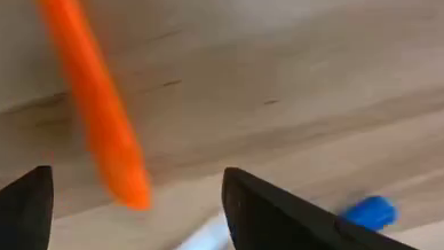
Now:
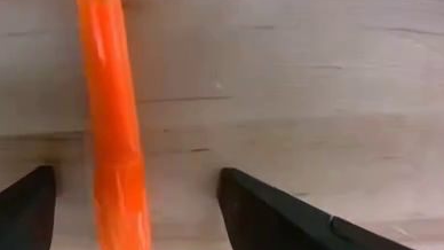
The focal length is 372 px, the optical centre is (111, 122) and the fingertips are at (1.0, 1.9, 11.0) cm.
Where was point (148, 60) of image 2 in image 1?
[106, 16]
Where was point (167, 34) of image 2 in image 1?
out of view
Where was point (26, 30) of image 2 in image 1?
[2, 17]
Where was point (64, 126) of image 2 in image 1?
[59, 89]
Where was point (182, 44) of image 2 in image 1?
out of view
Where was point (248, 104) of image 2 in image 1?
[197, 35]
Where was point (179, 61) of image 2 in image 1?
[131, 11]
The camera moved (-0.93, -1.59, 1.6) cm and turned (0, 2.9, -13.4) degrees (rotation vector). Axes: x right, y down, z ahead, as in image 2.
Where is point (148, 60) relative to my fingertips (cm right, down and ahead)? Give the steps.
Match in image 1: (106, 16)
Lens distortion: small
Corrected for the turn = (106, 16) rotated by (0, -2.9, 13.4) degrees = (112, 16)
Disparity in y = 16 - 60 = -44 px
Pixels from centre = 16 - 122 = -106 px
Depth = (focal length × move down - pixels from centre × move ahead) / disparity = (372 × (-1.59) - (-106) × 1.6) / (-44) = (-591.48 - (-169.6)) / (-44) = -421.88 / (-44) = 9.6 cm
Right of the camera = (x - centre x) × depth / focal length = (148 - 111) × 9.6 / 372 = 1.0 cm
Down from the camera = (y - centre y) × depth / focal length = (60 - 122) × 9.6 / 372 = -1.6 cm
From the fingertips = (right, down, depth) - fingertips = (1.0, -1.6, 9.6) - (1.0, 1.9, 11.0) = (0.0, -3.5, -1.4) cm
Between the fingers? no
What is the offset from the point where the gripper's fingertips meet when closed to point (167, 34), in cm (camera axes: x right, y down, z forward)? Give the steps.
Match in image 1: out of view, so can't triangulate
Estimated depth ≈ 9.1 cm
Right of the camera = (x - centre x) × depth / focal length = (167 - 111) × 9.1 / 372 = 1.4 cm
Down from the camera = (y - centre y) × depth / focal length = (34 - 122) × 9.1 / 372 = -2.2 cm
From the fingertips = (right, down, depth) - fingertips = (1.4, -2.2, 9.1) - (1.0, 1.9, 11.0) = (0.4, -4.1, -1.9) cm
Between the fingers? no
